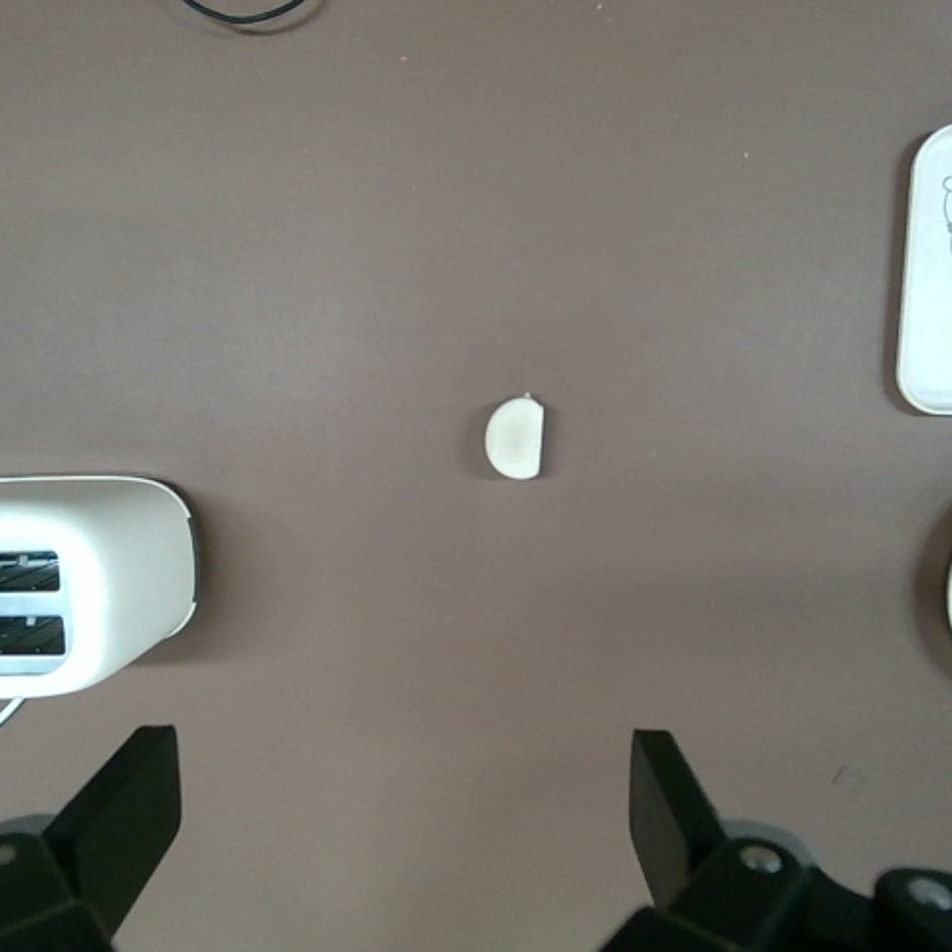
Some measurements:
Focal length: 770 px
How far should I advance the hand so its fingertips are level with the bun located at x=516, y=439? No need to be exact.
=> About 44 cm along the axis.
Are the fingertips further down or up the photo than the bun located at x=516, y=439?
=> In the photo, the fingertips appear further down.
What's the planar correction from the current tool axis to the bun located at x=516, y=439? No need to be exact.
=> Go 6 cm right and 6 cm up.
